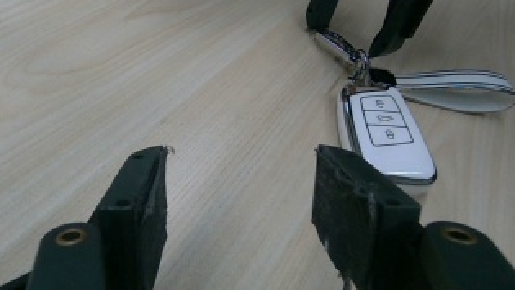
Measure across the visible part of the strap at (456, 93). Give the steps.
Physical size ~ 2.4 cm
Edge pixels: (456, 71), (456, 110)
Apparent size = 110 - 71 = 39 px
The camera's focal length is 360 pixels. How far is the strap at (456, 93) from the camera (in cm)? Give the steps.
Depth = focal length * physical size / apparent size = 360 * 2.4 / 39 = 22.2 cm
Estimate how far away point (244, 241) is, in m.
0.144
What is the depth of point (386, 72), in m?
0.214
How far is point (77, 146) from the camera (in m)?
0.156
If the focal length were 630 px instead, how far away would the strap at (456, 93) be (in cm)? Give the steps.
Depth = focal length * physical size / apparent size = 630 * 2.4 / 39 = 38.8 cm
